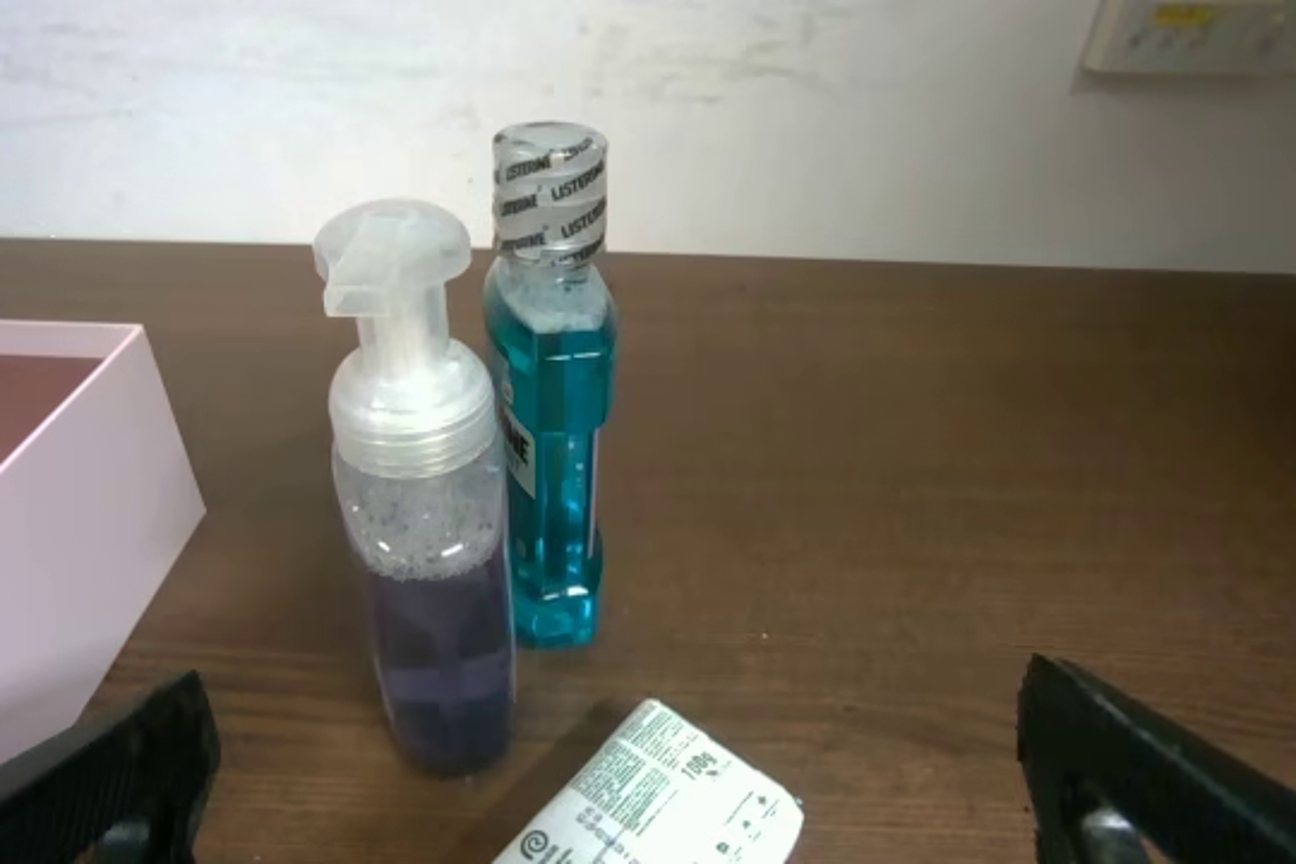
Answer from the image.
To crop away whatever lies beyond the white packet at pixel 666,802, on the side opposite the foam pump bottle at pixel 414,418, which edge of the image would you trim, left or right?

right

If a laser dot intended for the foam pump bottle at pixel 414,418 fell on the white packet at pixel 666,802, would the dot be off to the right or left of where it should be?

right

